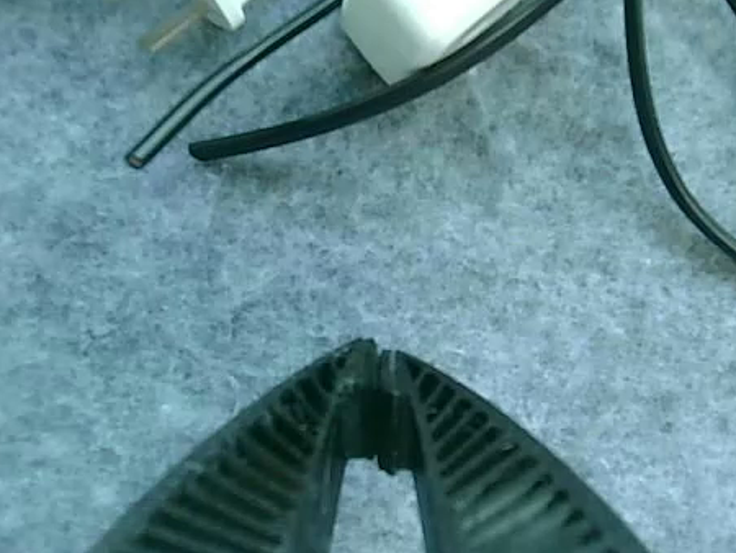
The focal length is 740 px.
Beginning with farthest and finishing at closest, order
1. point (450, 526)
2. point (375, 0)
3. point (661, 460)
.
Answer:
point (661, 460) > point (375, 0) > point (450, 526)

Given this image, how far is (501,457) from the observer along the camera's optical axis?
99 mm

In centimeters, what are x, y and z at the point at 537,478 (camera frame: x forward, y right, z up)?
(9.5, 2.2, -2.6)

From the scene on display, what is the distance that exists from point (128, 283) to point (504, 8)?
0.09 meters

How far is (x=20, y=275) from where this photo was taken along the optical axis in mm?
150

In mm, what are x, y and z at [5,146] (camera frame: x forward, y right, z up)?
(153, -71, 26)

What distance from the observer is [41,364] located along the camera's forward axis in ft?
0.48

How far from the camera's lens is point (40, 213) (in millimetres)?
151

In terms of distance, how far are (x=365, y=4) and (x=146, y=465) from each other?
93 millimetres

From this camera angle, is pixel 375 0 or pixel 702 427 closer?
pixel 375 0

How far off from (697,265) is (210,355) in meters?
0.10

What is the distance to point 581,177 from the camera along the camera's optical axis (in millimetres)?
150

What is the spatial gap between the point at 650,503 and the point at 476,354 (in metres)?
0.04

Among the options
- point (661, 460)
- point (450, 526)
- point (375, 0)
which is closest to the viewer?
point (450, 526)

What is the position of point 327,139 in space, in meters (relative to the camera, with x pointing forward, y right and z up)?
(0.152, -0.008, 0.028)

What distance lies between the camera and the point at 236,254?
14.9 cm

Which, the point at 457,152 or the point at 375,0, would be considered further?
the point at 457,152

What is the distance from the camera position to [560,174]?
0.15 metres

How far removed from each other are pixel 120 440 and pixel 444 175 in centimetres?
8.0

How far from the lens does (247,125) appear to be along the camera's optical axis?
0.15 meters

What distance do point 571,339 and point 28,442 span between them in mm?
105

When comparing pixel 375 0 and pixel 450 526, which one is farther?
pixel 375 0

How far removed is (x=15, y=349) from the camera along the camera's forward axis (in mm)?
148
